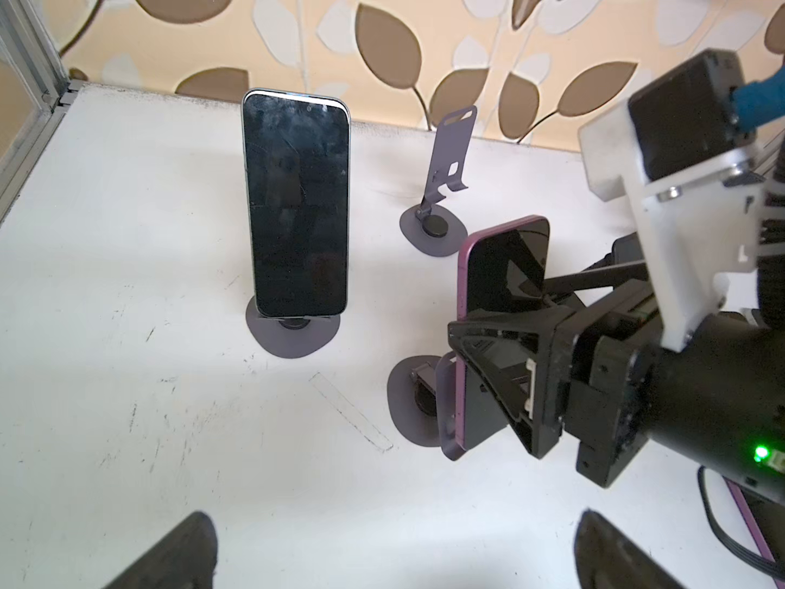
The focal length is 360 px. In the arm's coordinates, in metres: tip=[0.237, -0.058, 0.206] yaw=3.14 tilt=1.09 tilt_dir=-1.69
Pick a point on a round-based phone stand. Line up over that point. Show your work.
Round-based phone stand: at (291, 338)
Going straight down, the gripper lands at: (332, 575)
Offset right in the image ≈ -0.053 m
Offset up in the image ≈ 0.172 m
Image right, in the arm's axes = (cos(yaw), sin(yaw)) = (cos(3.14), sin(3.14)) = (-1.000, 0.002)
Image up, in the arm's axes = (-sin(yaw), cos(yaw)) = (-0.002, -1.000)
Move = offset right · image right + offset up · image up = -0.053 · (-1.000, 0.002) + 0.172 · (-0.002, -1.000) = (0.053, -0.172) m
Goal = tip + move = (0.237, -0.058) + (0.053, -0.172) = (0.290, -0.230) m
Length of the move = √(0.053² + (-0.172)²) = 0.180 m
Already lined up (within 0.02 m)? 0.180 ≥ 0.02, so no
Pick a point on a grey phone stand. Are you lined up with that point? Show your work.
Grey phone stand: at (432, 229)
Going straight down, the gripper lands at: (332, 575)
Offset right in the image ≈ 0.089 m
Offset up in the image ≈ 0.330 m
Image right, in the arm's axes = (cos(yaw), sin(yaw)) = (cos(3.14), sin(3.14)) = (-1.000, 0.002)
Image up, in the arm's axes = (-sin(yaw), cos(yaw)) = (-0.002, -1.000)
Move = offset right · image right + offset up · image up = 0.089 · (-1.000, 0.002) + 0.330 · (-0.002, -1.000) = (-0.090, -0.330) m
Goal = tip + move = (0.237, -0.058) + (-0.090, -0.330) = (0.147, -0.388) m
Length of the move = √((-0.090)² + (-0.330)²) = 0.342 m
Lined up (within 0.02 m)? 0.342 ≥ 0.02, so no
